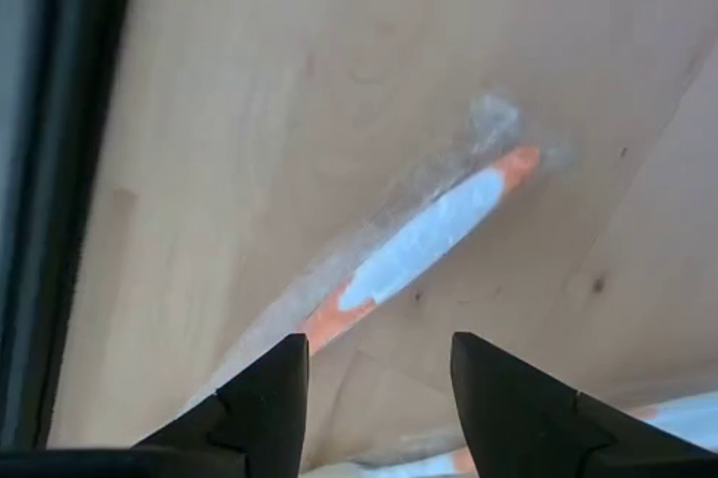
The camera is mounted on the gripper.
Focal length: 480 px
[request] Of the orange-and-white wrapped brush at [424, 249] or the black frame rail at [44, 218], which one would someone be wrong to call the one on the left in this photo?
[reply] the orange-and-white wrapped brush
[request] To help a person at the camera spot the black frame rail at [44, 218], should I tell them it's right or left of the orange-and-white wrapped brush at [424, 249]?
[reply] left
